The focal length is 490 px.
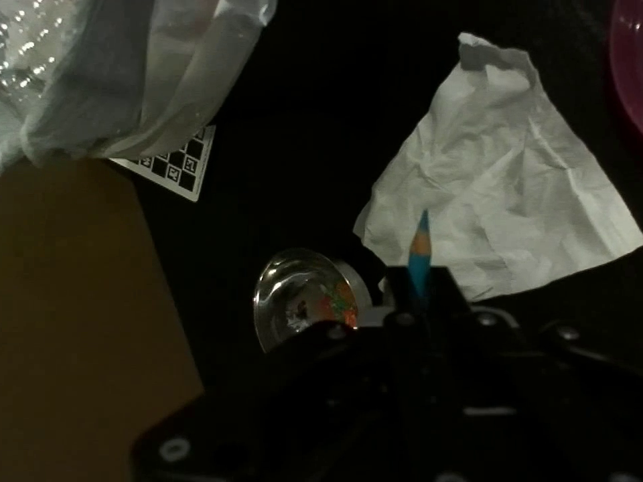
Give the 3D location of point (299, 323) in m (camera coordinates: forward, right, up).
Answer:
(0.446, -0.020, -0.075)

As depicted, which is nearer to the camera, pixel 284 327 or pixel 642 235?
pixel 642 235

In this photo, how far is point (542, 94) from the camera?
12.30 inches

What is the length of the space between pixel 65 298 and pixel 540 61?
1.650 ft

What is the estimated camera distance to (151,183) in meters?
0.626

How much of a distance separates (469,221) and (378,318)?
25.2 centimetres

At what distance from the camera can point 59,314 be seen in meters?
0.521

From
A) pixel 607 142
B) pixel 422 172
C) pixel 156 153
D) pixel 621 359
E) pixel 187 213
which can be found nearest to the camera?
pixel 621 359

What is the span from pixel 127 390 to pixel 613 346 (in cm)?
53.5

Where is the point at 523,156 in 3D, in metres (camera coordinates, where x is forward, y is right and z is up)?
(0.337, 0.139, 0.058)

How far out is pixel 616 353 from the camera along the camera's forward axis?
0.360 feet

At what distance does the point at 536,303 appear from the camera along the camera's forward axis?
1.167 feet

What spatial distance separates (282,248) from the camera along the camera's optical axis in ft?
1.657

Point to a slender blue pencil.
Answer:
(420, 244)

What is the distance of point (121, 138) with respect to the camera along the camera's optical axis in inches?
9.95

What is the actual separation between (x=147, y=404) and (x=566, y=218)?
47.0cm

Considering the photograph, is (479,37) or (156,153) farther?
(479,37)

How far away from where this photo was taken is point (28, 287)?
1.668ft
